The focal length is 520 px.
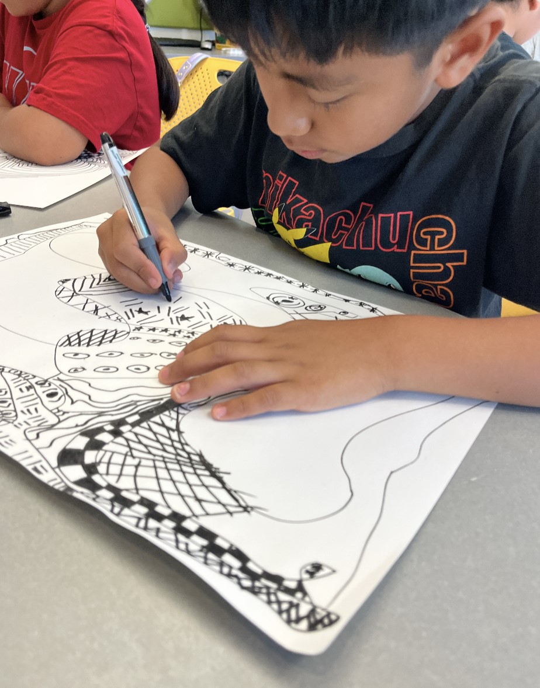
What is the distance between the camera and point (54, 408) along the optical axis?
1.16 feet

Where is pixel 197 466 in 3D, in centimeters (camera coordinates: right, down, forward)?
(-4, 7, 31)

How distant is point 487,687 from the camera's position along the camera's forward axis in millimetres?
221

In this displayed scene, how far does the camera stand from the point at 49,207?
0.70 metres

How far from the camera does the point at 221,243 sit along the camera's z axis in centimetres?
64

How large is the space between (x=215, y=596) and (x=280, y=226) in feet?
1.64

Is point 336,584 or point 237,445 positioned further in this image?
point 237,445

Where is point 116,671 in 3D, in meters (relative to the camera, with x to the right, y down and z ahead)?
(-0.06, 0.14, 0.22)

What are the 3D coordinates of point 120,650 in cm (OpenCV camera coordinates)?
(-7, 13, 23)

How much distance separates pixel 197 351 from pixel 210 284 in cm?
16

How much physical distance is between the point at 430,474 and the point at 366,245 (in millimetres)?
335

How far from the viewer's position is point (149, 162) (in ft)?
2.41

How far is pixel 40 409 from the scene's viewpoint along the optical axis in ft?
1.15

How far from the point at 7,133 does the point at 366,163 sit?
62cm

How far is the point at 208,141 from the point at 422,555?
0.63 metres

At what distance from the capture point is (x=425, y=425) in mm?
357

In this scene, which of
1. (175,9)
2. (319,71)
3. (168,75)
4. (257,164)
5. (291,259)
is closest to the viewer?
(319,71)

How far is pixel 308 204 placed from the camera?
2.12ft

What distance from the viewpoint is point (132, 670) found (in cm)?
22

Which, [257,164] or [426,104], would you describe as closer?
[426,104]

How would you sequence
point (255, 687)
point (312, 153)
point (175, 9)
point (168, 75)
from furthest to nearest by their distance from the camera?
point (175, 9) > point (168, 75) > point (312, 153) > point (255, 687)

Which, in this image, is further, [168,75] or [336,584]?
[168,75]

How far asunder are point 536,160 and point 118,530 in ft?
1.51
